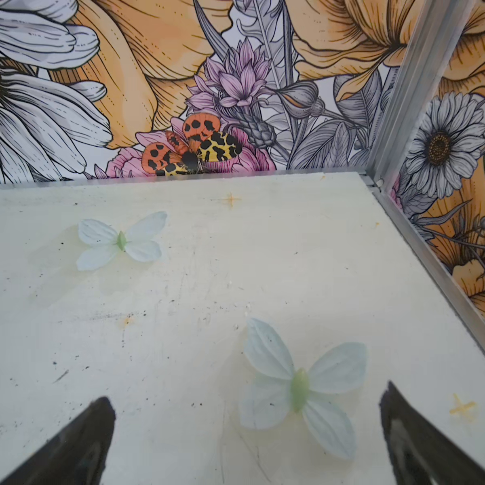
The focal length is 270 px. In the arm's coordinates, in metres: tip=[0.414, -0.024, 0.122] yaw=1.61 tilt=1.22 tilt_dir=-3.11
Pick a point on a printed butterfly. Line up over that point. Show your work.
Printed butterfly: pixel (203, 145)
Going straight down, the gripper lands at: (243, 466)
Error right in the image ≈ -0.063 m
Error up in the image ≈ 0.368 m
Image right, in the arm's axes = (cos(yaw), sin(yaw)) = (cos(1.61), sin(1.61)) = (-0.039, 0.999)
Image up, in the arm's axes = (-sin(yaw), cos(yaw)) = (-0.999, -0.039)
Move = error right × image right + error up × image up = -0.063 × (-0.039, 0.999) + 0.368 × (-0.999, -0.039) = (-0.365, -0.077) m
Goal = tip + move = (0.414, -0.024) + (-0.365, -0.077) = (0.049, -0.101) m
Distance to move = √((-0.365)² + (-0.077)²) = 0.373 m
Already lined up (within 0.02 m)? 0.373 ≥ 0.02, so no
